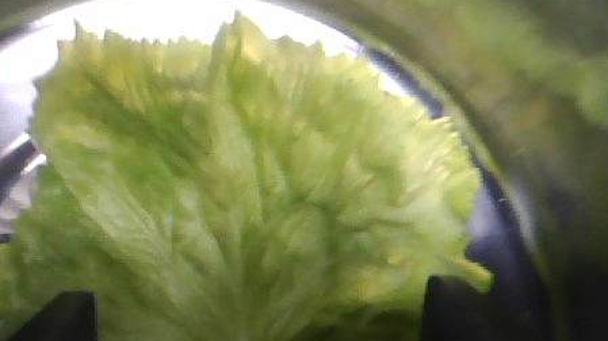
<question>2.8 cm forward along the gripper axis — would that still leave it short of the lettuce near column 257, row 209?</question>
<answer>no</answer>
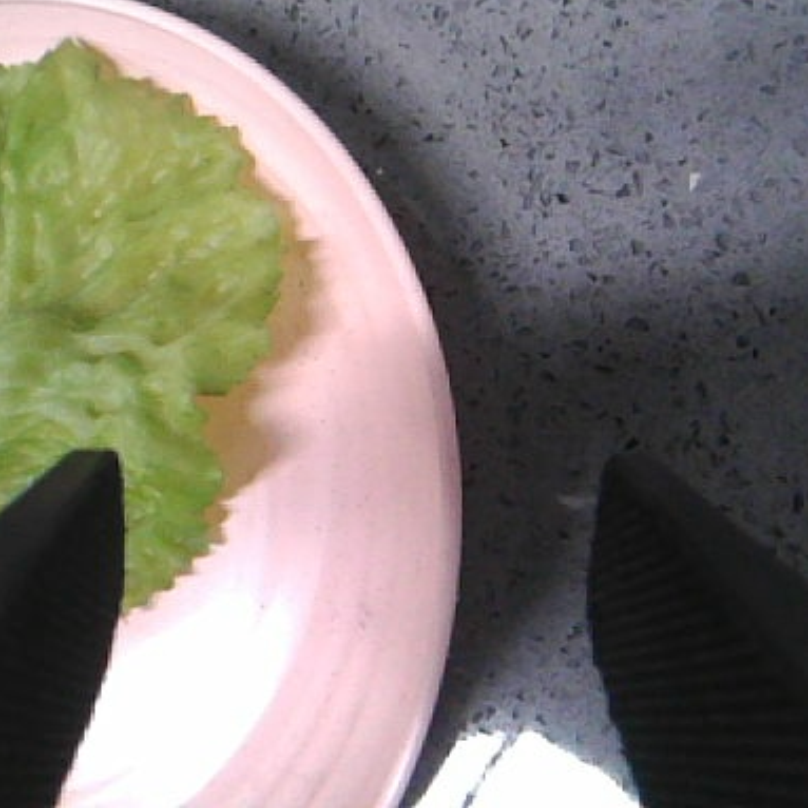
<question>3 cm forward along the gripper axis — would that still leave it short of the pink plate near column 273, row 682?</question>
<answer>yes</answer>
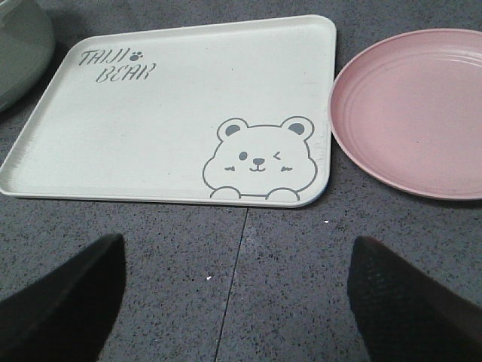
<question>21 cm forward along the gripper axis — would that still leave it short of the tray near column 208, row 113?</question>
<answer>yes</answer>
